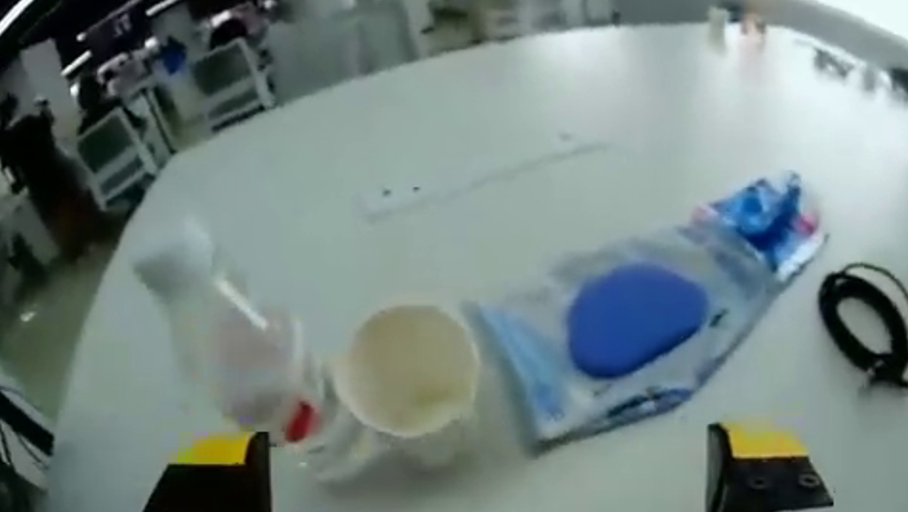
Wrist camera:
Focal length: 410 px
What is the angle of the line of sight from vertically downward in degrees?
49 deg
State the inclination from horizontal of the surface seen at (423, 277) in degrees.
0 deg
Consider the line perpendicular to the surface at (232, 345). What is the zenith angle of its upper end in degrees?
68 deg
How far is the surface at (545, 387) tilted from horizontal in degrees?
10 deg
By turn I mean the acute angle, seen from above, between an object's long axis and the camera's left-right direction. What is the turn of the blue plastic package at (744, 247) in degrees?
20 deg
